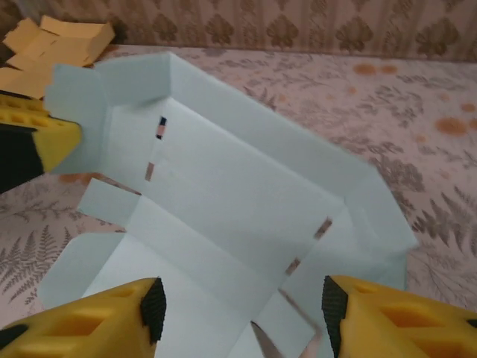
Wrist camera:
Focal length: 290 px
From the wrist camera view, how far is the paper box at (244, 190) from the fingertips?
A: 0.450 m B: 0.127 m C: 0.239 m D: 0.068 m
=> B
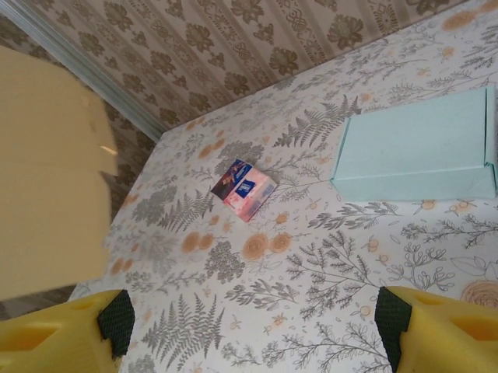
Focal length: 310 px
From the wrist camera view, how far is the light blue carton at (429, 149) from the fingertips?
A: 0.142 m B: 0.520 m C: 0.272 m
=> C
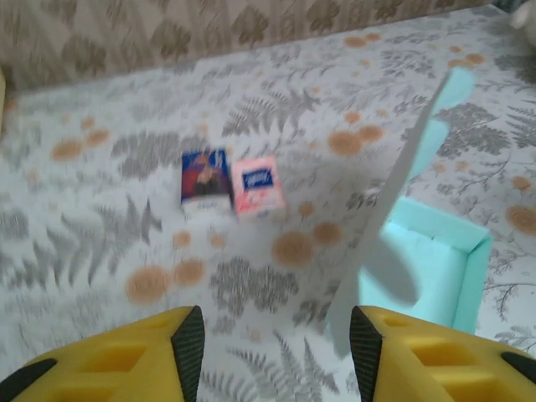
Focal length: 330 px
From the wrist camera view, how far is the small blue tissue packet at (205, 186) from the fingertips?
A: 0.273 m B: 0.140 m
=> A
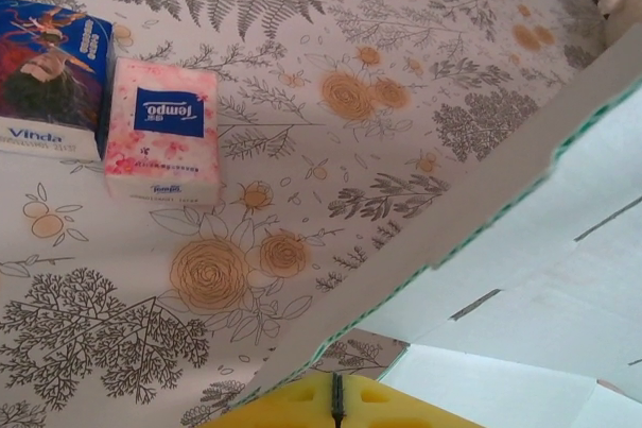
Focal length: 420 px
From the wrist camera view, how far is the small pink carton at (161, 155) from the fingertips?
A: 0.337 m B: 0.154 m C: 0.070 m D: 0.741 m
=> B
